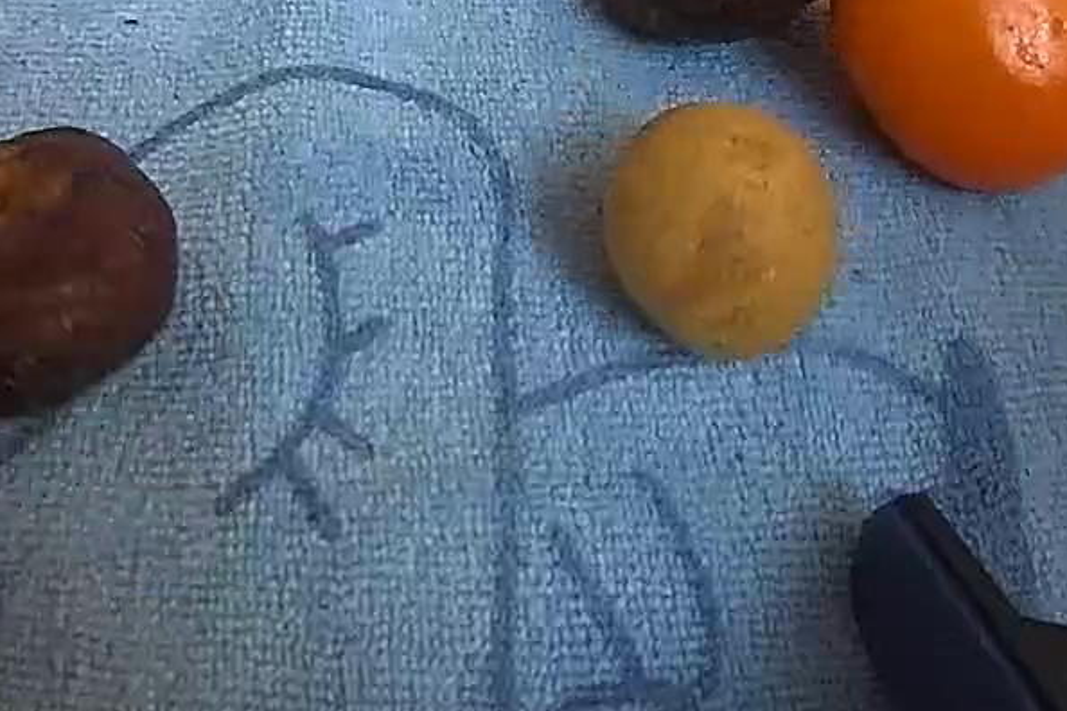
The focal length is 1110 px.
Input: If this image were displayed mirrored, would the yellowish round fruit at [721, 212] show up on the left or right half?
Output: left
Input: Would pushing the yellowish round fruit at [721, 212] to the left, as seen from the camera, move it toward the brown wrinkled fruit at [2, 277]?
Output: yes
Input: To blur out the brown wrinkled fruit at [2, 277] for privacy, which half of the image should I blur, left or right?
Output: left
